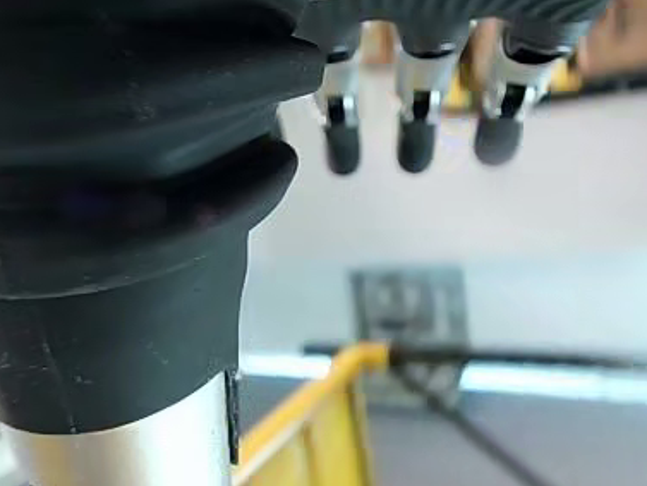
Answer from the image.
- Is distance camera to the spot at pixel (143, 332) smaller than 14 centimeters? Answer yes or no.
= yes
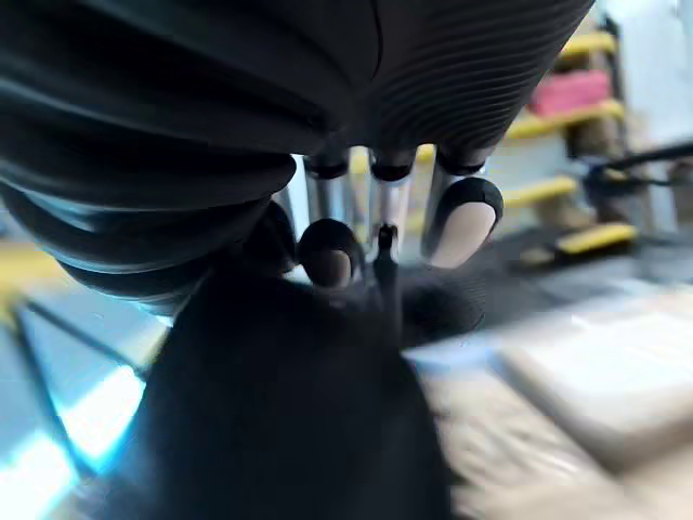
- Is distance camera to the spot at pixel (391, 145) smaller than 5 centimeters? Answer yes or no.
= no
